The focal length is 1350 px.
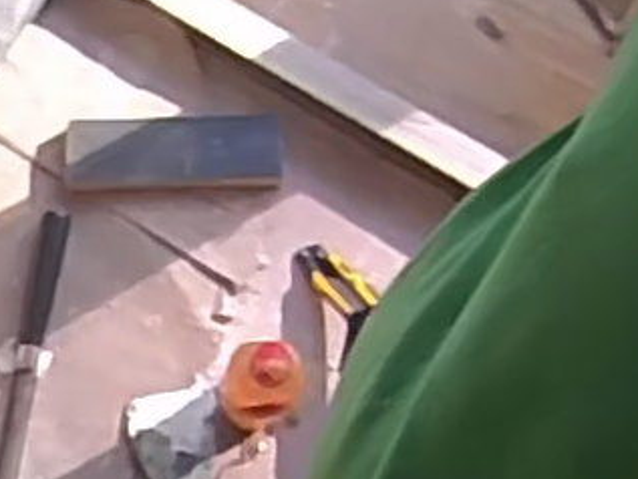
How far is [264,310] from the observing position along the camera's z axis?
1078 millimetres

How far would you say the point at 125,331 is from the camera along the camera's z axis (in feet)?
3.48

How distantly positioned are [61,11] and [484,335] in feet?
2.81

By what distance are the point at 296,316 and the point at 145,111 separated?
8.38 inches

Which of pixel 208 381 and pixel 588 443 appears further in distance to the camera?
pixel 208 381

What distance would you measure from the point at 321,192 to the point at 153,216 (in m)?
0.14

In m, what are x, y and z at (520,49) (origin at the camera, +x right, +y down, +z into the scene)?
(0.221, -0.211, 1.517)

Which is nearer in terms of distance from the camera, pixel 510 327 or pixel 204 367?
pixel 510 327

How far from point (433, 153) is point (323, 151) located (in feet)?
0.29

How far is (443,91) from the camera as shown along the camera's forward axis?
1520 millimetres

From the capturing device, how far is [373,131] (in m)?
1.09

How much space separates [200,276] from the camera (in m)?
1.07

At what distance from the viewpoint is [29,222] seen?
3.494ft

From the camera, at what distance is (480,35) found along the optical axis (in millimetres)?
1511

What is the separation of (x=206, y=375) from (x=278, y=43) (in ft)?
0.89

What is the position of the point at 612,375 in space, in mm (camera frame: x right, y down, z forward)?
(60, 28, 288)

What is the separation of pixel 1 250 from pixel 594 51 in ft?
2.45

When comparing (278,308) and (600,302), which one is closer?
(600,302)

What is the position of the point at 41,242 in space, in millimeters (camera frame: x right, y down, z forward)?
(-221, 3, 1062)

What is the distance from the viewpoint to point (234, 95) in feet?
3.64

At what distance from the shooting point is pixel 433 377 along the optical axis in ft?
1.12
